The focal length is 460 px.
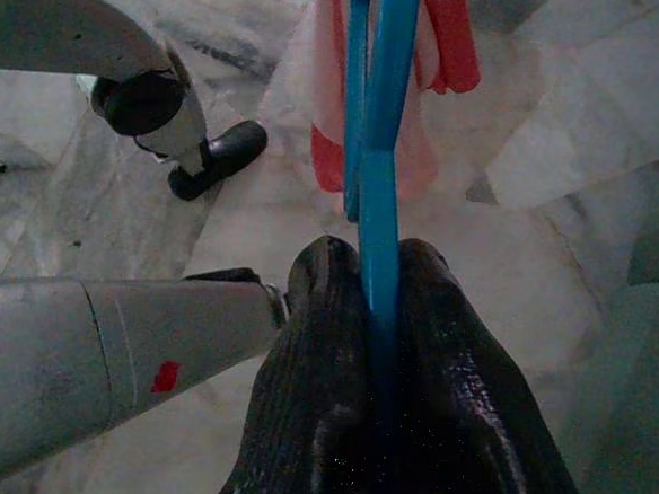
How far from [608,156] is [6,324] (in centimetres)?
79.7

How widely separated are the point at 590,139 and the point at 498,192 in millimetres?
175

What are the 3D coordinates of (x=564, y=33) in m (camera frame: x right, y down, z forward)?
(0.395, -0.359, 0.741)

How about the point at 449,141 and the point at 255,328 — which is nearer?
the point at 255,328

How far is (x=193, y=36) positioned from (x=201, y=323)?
67.5cm

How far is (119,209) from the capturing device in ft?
2.54

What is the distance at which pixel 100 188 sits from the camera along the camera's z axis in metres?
0.78

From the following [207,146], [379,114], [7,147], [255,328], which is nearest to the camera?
[379,114]

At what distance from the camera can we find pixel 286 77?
76.7 cm

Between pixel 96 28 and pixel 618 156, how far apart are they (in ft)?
2.42

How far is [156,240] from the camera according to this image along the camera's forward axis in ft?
2.48

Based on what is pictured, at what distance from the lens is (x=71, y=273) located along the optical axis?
2.531 ft

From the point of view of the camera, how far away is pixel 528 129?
0.72 m

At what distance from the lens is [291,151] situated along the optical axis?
74.7cm

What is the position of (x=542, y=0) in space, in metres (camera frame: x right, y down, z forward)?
(0.363, -0.421, 0.752)

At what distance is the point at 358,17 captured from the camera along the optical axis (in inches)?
5.71

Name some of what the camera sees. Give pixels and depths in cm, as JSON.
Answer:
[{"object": "blue bar", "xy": [374, 192], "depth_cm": 8.2}]

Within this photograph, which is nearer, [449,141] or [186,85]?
[186,85]
